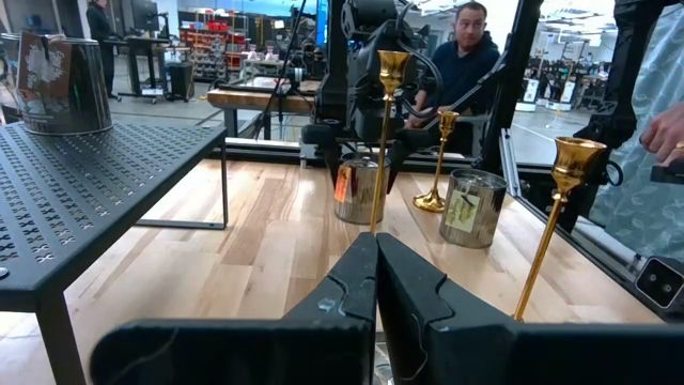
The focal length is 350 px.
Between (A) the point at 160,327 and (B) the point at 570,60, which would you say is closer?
(A) the point at 160,327

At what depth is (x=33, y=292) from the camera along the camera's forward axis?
14.9cm

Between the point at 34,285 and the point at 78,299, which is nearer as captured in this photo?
the point at 34,285

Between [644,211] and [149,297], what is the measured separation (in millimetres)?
3188

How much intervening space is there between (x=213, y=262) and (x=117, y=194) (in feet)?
0.643

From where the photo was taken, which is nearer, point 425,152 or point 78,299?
point 78,299

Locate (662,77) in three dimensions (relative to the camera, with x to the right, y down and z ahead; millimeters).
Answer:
(2059, -764, 2225)

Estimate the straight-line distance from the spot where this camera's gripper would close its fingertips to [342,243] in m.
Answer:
0.385

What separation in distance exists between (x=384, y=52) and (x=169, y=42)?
12.375 feet

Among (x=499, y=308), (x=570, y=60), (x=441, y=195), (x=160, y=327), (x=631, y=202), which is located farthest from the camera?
(x=570, y=60)

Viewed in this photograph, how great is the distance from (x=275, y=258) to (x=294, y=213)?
13.5 cm

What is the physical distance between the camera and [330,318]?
5.9cm

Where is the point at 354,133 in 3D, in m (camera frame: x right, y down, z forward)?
(0.014, -0.091, 0.508)

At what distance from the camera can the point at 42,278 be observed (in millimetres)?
155

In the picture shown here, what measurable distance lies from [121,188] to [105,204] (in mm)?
28

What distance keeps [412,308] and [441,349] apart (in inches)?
0.55

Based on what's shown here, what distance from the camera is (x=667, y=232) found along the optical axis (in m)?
2.348

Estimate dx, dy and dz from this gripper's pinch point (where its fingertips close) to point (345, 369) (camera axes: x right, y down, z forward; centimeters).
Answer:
(-1.0, -0.1, -7.3)

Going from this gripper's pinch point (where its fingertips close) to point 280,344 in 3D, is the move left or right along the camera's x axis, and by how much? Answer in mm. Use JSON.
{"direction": "left", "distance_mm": 17}

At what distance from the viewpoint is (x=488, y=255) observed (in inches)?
19.50

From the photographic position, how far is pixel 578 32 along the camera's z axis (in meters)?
3.125

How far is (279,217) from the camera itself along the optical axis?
0.550 m

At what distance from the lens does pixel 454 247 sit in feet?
1.661

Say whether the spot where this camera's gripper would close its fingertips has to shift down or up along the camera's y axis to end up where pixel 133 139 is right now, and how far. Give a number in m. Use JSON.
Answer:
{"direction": "up", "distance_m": 0.078}

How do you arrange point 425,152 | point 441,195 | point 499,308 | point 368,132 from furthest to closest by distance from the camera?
point 425,152 > point 441,195 > point 368,132 > point 499,308

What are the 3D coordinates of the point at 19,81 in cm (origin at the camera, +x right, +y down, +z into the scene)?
(-30.8, -10.8, 32.5)

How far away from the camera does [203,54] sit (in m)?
3.414
